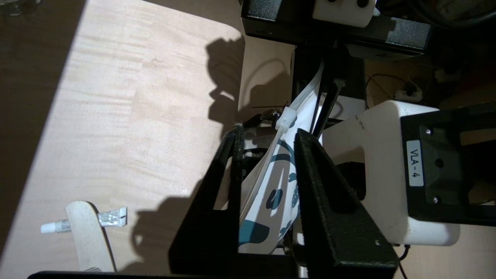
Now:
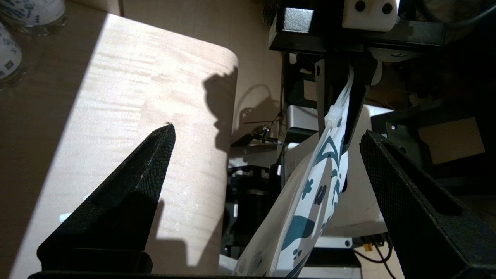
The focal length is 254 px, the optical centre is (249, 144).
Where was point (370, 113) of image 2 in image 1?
[400, 112]
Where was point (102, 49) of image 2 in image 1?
[86, 30]
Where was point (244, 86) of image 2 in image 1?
[254, 62]
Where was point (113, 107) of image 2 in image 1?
[100, 100]
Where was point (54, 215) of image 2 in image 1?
[36, 224]
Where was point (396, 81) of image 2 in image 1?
[422, 55]
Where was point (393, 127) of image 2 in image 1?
[428, 131]
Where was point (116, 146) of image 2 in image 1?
[104, 145]
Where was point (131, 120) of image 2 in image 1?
[120, 114]
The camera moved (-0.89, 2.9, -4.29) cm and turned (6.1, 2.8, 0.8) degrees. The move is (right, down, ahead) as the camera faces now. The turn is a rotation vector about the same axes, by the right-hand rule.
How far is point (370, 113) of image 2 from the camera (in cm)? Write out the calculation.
Match in image 1: (400, 112)
Lens distortion: small
Corrected for the turn = (400, 112) rotated by (-6.1, -2.8, -0.8) degrees = (382, 138)
Shift in y = 138 - 113 = 25 px
Pixels from centre = 138 - 144 = -6 px
Depth = (focal length * move down - pixels from centre * move ahead) / shift = (254 * 2.9 - (-6) * (-4.29)) / 25 = (736.6 - 25.74) / 25 = 710.86 / 25 = 28.4 cm
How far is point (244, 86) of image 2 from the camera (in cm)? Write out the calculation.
Match in image 1: (254, 62)
Lens distortion: small
Corrected for the turn = (254, 62) rotated by (-6.1, -2.8, -0.8) degrees = (241, 91)
Shift in y = 91 - 86 = 5 px, too small to triangulate
Depth by eye: about 127.8 cm
